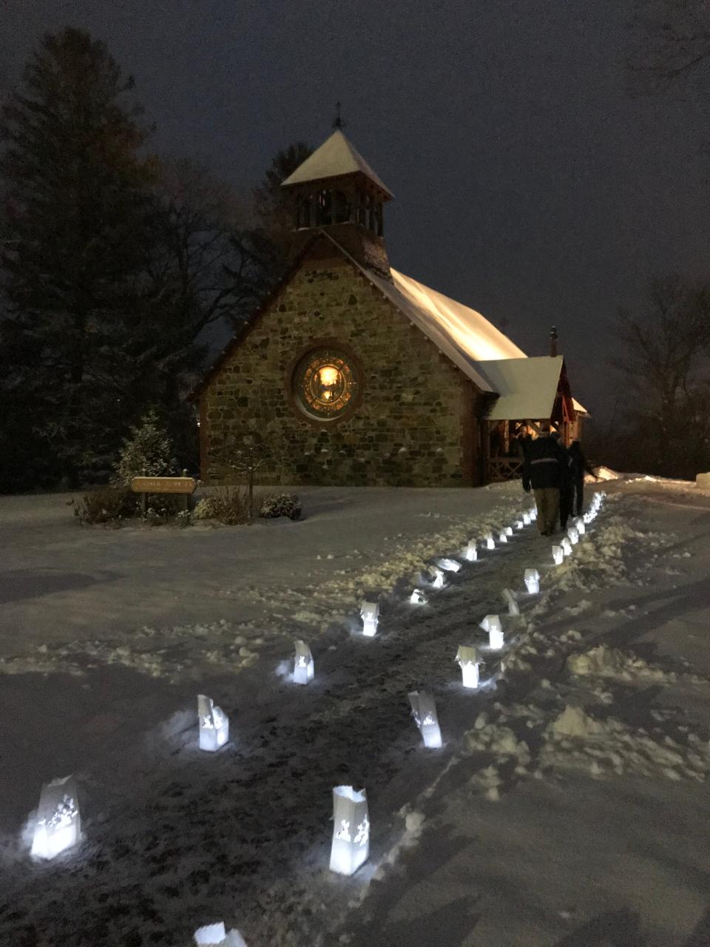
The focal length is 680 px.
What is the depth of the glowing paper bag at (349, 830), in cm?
261.7
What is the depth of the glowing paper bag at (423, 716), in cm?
369.1
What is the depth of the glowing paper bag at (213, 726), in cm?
381.2
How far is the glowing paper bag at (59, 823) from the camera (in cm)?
291.0
